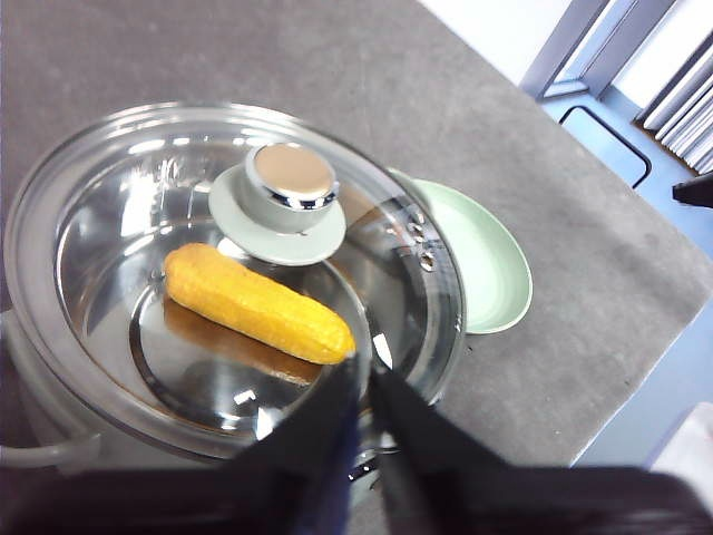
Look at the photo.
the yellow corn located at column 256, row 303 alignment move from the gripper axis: 7cm to the left, 6cm down
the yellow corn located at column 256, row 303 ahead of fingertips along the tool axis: 17cm
